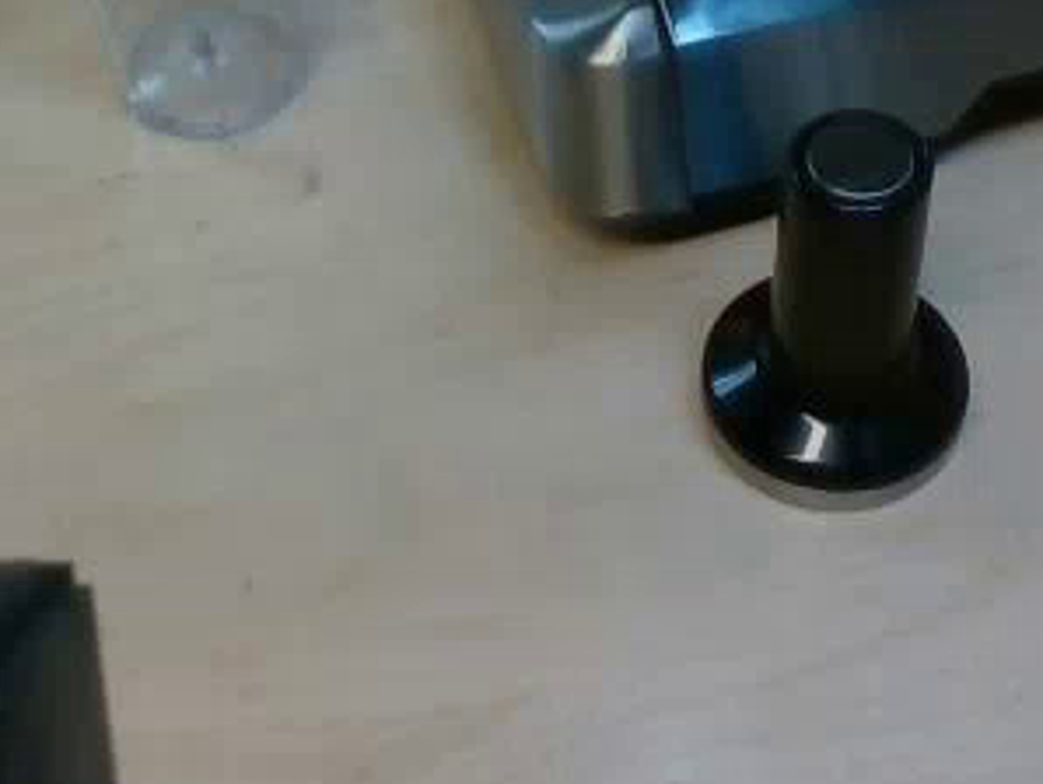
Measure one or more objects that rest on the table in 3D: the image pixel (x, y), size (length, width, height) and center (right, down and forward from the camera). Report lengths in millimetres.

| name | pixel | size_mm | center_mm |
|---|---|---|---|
| black coffee tamper | [831, 383] | [47, 35, 70] | [56, -12, 370] |

